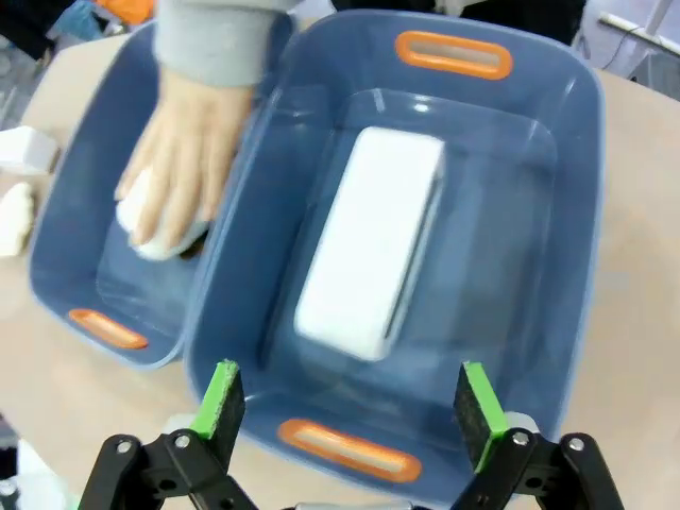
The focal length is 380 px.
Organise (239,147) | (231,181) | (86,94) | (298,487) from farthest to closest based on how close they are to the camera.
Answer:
1. (86,94)
2. (298,487)
3. (239,147)
4. (231,181)

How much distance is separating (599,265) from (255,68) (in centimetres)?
27.6

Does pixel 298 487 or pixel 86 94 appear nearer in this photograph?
pixel 298 487

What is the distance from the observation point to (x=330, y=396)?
0.263 m

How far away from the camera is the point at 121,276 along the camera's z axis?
0.338 meters

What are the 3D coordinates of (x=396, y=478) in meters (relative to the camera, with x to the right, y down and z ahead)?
(0.029, 0.112, 0.176)

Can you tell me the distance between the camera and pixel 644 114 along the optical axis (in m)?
0.247

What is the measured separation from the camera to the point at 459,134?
0.277 meters

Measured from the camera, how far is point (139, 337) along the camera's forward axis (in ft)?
0.865

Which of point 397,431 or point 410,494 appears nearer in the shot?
point 410,494

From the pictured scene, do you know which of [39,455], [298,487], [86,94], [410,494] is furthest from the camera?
[86,94]

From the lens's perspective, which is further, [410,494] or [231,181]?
[231,181]

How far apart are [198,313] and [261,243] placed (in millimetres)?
68

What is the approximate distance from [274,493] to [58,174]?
1.088 ft

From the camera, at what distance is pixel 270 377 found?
0.273 m

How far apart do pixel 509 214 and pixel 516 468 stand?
0.211 meters

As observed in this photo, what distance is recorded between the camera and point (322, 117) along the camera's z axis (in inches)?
11.08

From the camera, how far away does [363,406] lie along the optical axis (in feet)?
0.843

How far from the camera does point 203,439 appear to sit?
91 millimetres

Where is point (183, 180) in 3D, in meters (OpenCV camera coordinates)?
(-0.106, -0.056, 0.240)

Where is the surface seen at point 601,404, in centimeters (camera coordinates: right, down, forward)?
(19.0, 10.3, 22.0)

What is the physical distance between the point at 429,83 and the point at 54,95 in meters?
0.615
